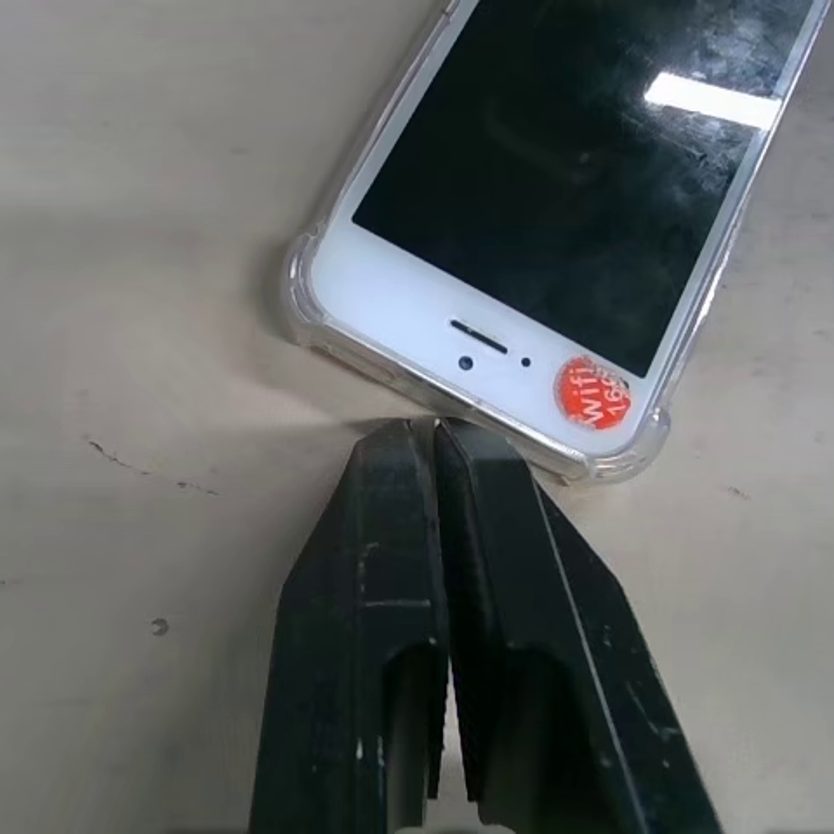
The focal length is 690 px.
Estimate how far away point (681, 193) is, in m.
0.11
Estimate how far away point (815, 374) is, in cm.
11.3
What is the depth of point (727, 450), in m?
0.11
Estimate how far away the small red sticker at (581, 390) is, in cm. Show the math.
True size: about 1.1 cm
Edge pixels: (560, 375), (622, 420)
Apparent size = sqrt((622 - 560)^2 + (420 - 375)^2) = 77 px
Depth = focal length * true size / apparent size = 690 * 1.1 / 77 = 9.9 cm
